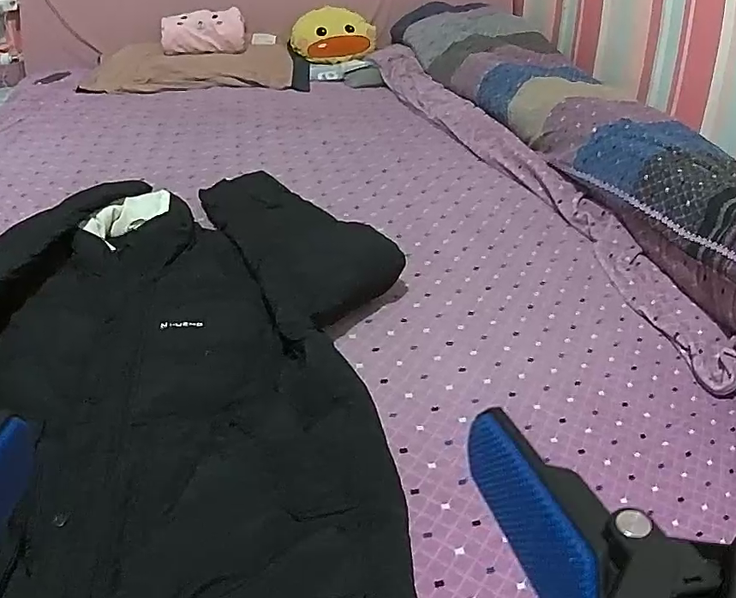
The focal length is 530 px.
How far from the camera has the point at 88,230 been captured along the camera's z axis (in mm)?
714

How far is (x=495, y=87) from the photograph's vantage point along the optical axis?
128.9 cm

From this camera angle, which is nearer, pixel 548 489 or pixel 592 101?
pixel 548 489

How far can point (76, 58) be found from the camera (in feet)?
5.34

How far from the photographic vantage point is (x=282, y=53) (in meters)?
1.69

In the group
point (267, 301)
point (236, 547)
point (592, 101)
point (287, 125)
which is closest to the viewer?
point (236, 547)

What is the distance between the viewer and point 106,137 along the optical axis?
114.4 centimetres

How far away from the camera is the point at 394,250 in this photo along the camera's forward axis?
72.3cm

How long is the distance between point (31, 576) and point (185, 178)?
82.3 centimetres

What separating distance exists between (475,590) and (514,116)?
3.530 ft

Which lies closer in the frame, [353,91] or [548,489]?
[548,489]

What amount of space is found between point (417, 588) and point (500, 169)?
0.94 meters

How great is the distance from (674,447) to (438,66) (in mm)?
1346

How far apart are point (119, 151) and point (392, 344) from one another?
0.82m

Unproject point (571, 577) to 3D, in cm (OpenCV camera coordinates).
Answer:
(3.7, 4.7, 7.7)

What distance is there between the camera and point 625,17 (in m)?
1.33

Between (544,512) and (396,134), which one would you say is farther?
(396,134)

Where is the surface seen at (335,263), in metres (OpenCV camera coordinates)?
(-0.041, -0.045, 0.676)

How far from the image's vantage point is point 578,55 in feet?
5.29

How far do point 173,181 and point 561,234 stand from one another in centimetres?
76.0

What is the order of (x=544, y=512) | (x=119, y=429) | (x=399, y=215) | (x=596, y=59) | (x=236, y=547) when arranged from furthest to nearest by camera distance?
(x=596, y=59), (x=399, y=215), (x=119, y=429), (x=236, y=547), (x=544, y=512)

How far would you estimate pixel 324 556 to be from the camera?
376 millimetres

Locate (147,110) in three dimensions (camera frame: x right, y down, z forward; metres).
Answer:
(-0.598, -0.525, 1.312)
